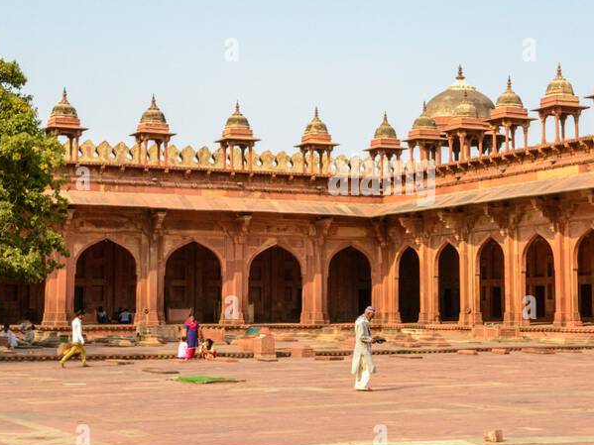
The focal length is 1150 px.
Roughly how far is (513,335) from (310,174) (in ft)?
43.5

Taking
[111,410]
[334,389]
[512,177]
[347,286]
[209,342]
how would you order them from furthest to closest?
[347,286], [512,177], [209,342], [334,389], [111,410]

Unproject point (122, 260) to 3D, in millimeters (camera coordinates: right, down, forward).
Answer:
(-6442, 1399, 43338)

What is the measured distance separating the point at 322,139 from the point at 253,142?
310 centimetres

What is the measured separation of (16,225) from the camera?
28115 millimetres

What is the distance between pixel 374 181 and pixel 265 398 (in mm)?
30987

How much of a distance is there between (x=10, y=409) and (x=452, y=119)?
3147 centimetres

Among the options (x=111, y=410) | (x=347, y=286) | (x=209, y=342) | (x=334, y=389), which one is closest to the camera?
(x=111, y=410)

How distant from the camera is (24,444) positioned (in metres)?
9.76

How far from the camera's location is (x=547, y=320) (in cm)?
3955

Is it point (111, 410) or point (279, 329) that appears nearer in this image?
point (111, 410)

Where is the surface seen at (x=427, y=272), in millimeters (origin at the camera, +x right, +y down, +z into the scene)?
(4726, 1791, 41384)

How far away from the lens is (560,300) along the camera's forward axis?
34.0 metres

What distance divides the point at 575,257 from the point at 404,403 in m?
22.1

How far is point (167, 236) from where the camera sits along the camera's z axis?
3981 centimetres

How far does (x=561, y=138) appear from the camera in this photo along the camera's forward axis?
36.5 meters

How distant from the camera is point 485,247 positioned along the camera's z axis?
42.7 metres

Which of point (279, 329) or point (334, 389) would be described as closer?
point (334, 389)

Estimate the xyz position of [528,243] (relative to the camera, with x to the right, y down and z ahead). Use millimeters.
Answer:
(7401, 668, 36521)

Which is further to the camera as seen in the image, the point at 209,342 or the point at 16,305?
the point at 16,305

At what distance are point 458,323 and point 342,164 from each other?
28.0 ft

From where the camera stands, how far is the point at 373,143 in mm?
45535

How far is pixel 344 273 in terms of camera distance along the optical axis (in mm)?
46322
